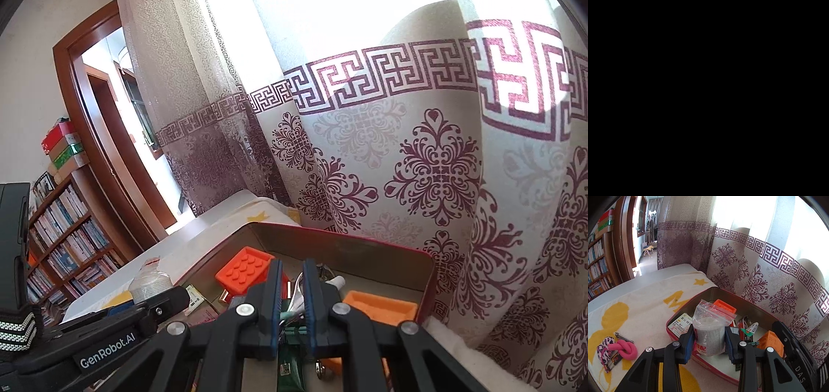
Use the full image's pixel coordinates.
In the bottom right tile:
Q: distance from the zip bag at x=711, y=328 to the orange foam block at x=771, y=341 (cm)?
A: around 15.7 centimetres
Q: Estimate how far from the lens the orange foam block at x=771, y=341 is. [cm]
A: around 15.5 centimetres
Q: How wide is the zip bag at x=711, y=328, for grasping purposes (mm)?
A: around 37 millimetres
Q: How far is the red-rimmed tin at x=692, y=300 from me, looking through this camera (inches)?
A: around 8.4 inches
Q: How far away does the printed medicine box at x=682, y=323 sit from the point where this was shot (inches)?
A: around 6.8 inches
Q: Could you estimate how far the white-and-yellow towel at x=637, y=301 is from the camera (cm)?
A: around 25.0 centimetres
